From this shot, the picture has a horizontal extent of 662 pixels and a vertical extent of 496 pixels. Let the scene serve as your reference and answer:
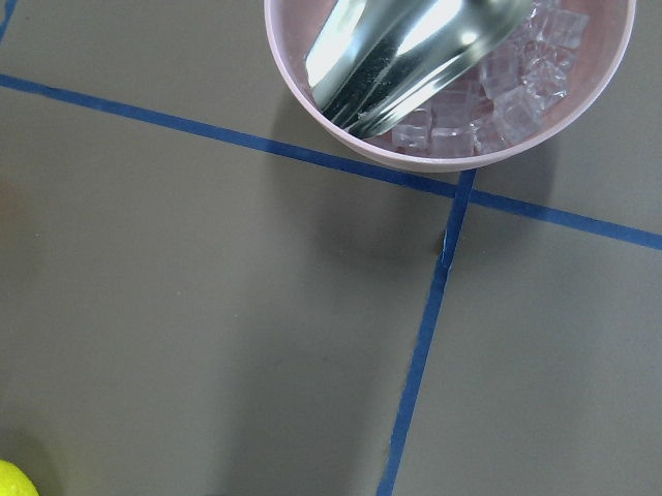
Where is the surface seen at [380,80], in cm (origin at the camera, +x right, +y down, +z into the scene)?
(2.9, -10.1, 28.9)

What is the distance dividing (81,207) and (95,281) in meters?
0.060

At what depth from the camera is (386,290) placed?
34.0cm

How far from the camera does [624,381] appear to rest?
12.44 inches

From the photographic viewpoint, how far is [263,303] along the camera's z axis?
348mm

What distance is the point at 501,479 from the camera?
0.315 meters

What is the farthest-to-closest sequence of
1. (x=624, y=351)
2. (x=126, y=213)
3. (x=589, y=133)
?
(x=126, y=213) → (x=589, y=133) → (x=624, y=351)

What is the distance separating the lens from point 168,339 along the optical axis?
35.1cm

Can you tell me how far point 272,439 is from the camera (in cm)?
33.4

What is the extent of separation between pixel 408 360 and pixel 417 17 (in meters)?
0.220

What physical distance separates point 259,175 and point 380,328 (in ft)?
0.475

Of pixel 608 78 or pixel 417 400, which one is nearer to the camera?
pixel 608 78

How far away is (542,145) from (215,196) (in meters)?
0.242

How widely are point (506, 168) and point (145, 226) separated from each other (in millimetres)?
271

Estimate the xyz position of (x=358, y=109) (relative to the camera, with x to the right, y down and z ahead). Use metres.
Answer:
(0.016, -0.085, 0.294)

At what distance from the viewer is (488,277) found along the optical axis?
1.095 ft

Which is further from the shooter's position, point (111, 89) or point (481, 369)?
point (111, 89)

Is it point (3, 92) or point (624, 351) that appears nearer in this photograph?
point (624, 351)

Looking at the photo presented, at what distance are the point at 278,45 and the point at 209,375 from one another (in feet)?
0.745

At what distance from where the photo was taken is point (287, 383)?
13.30 inches

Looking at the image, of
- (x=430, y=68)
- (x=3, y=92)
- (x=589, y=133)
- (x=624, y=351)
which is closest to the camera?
(x=430, y=68)

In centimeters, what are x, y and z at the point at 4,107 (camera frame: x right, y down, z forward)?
(-26.9, -11.4, 39.1)

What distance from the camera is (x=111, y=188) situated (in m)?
0.372
